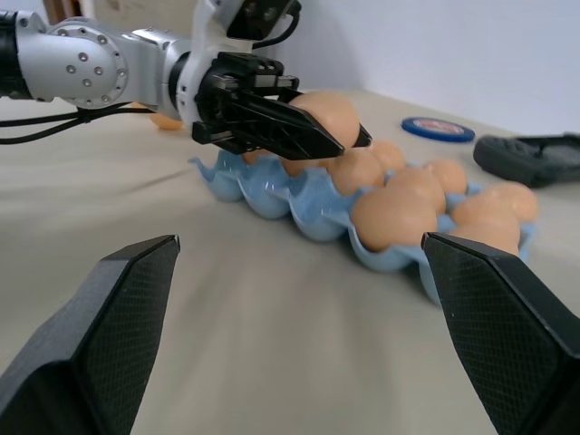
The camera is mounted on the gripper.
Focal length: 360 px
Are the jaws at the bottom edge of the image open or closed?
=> The jaws at the bottom edge of the image are open.
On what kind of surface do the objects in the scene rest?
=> The objects rest on a smooth, light beige tabletop.
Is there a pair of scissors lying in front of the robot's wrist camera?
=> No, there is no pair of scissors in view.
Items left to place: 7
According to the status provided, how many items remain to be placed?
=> There are 7 items left to place.
Between the surface at column 569, row 346 and the light blue egg carton @ column 299, row 203, how much farther out is the latter? (Unit: millimeters) Return JSON.
=> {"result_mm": 186}
